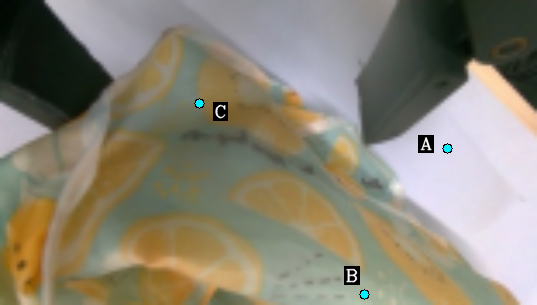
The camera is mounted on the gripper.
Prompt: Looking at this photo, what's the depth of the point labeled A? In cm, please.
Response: ~19.5 centimeters

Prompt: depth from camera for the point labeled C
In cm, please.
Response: ~7.5 centimeters

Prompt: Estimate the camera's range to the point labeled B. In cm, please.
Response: ~6.2 centimeters

